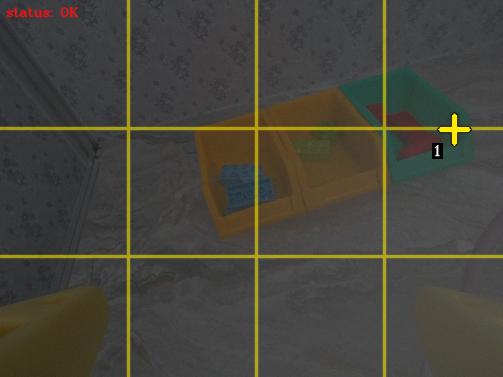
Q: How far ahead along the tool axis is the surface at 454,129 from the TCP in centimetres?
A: 35 centimetres.
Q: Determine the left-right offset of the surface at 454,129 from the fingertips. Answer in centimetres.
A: Right by 27 centimetres.
